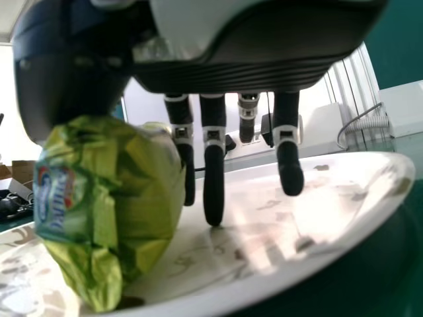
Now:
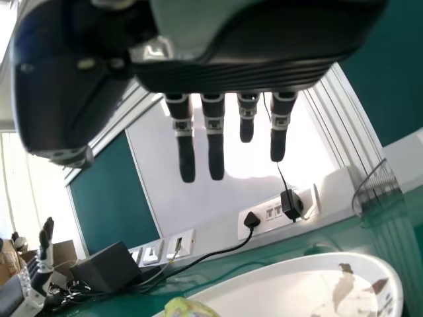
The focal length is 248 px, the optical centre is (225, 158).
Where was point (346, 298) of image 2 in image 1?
[320, 187]
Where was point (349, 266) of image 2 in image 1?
[327, 166]
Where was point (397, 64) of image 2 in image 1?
[408, 12]
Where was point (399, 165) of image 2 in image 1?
[395, 109]
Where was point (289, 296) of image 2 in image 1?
[246, 192]
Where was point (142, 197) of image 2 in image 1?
[120, 115]
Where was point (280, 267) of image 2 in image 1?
[244, 172]
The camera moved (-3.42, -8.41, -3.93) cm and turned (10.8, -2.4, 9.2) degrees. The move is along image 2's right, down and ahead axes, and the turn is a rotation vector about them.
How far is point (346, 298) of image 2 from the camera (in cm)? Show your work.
Same point in image 1: (320, 187)
Lens distortion: too large to triangulate
Estimated depth ≈ 17.8 cm
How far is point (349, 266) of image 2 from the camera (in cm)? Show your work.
Same point in image 1: (327, 166)
Lens distortion: too large to triangulate
Estimated depth ≈ 22.7 cm
